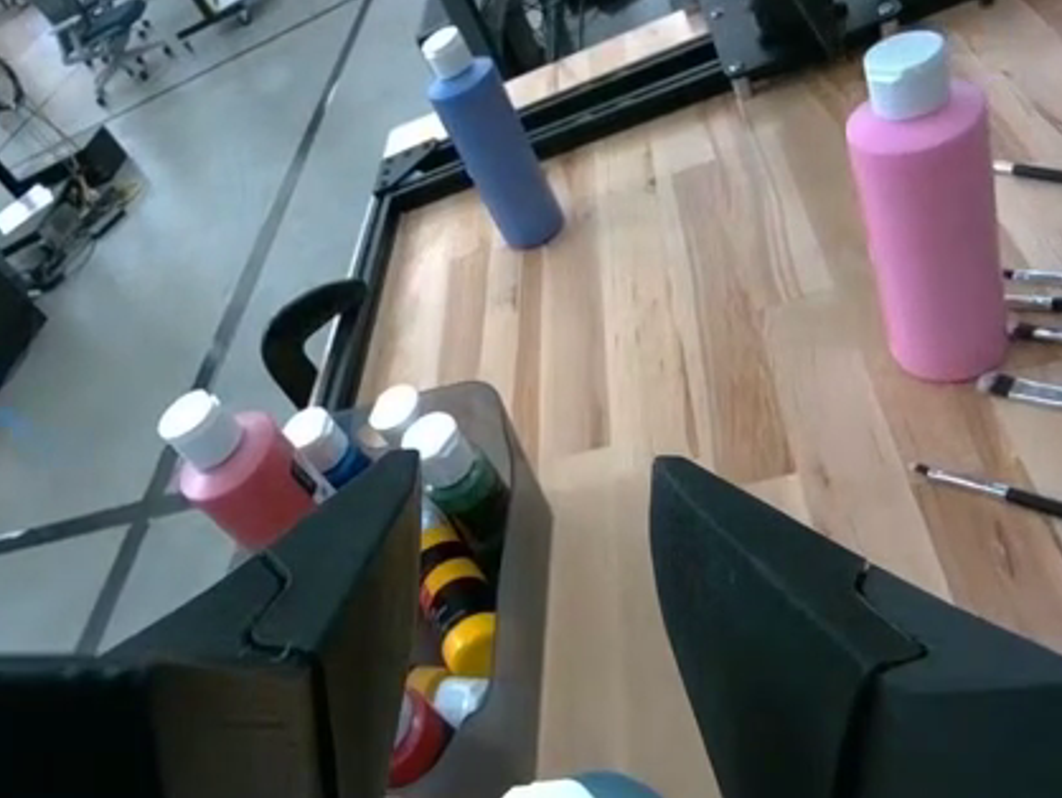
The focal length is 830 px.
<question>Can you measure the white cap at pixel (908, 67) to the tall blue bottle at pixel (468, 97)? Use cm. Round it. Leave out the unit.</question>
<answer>30</answer>
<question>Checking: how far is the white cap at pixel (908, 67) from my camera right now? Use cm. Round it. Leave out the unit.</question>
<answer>30</answer>
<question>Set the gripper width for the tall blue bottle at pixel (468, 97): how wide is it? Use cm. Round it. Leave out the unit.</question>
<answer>5</answer>
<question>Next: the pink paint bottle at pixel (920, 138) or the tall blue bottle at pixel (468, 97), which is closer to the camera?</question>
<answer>pink paint bottle</answer>
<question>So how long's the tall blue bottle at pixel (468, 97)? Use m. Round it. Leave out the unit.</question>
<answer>0.17</answer>
